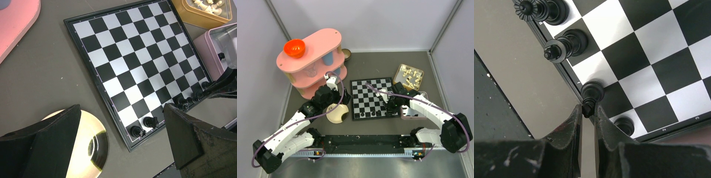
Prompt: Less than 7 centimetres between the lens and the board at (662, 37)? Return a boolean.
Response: False

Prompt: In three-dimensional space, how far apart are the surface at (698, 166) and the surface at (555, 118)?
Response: 21.2 centimetres.

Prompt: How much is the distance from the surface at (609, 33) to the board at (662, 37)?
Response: 4.8 centimetres.

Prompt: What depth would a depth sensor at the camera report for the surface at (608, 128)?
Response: 9.1 centimetres.

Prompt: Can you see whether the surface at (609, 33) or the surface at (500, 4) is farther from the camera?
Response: The surface at (500, 4).

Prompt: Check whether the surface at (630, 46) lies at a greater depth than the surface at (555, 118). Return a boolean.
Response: False

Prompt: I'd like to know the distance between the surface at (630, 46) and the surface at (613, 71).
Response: 3.0 centimetres.

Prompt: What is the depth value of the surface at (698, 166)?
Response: 3.1 centimetres.

